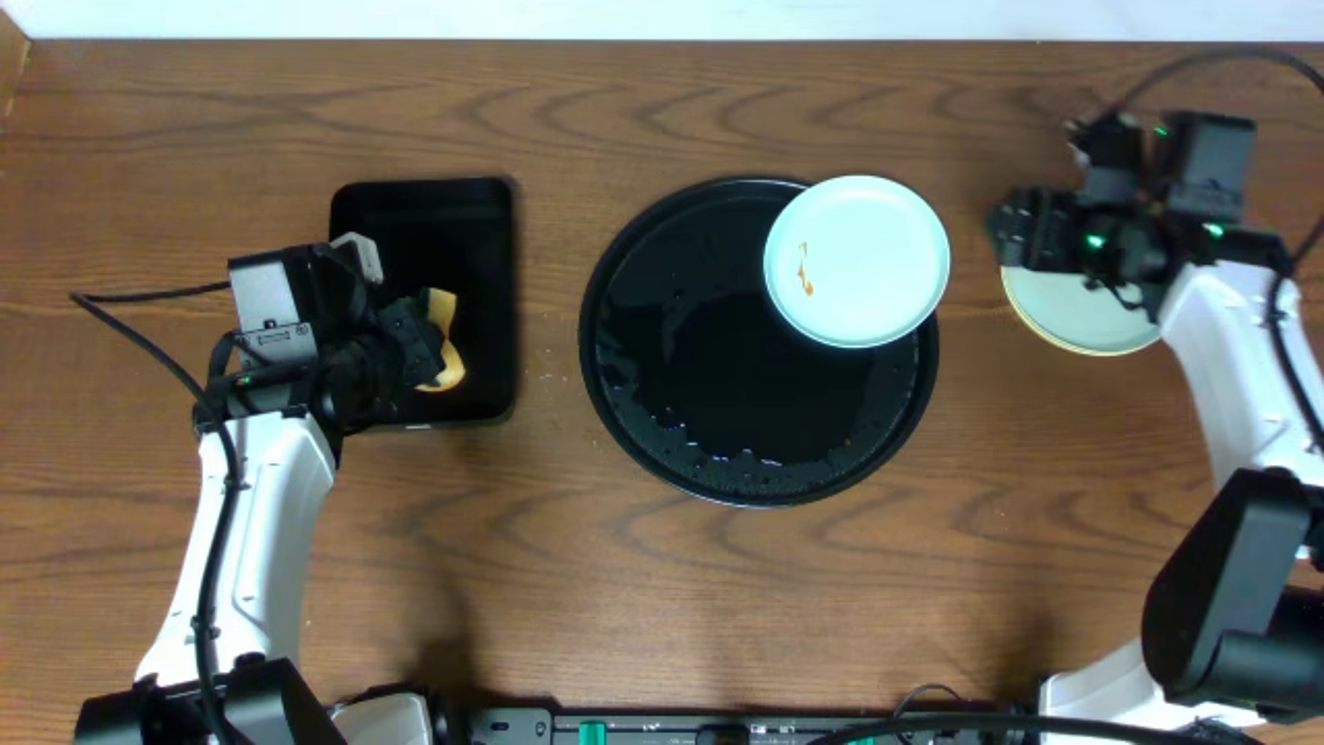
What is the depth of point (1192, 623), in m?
0.465
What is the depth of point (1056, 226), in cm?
75.1
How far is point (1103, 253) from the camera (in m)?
0.716
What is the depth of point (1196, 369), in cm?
55.8
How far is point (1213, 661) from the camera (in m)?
0.457
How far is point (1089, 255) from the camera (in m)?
0.730
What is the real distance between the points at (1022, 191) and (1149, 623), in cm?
37.7
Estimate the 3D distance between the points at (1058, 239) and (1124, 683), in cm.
34.9
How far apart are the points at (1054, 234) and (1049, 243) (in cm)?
0.7
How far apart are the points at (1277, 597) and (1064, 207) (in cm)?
38.7
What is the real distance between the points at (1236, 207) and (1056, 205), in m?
0.136
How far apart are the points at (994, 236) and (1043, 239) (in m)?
0.070
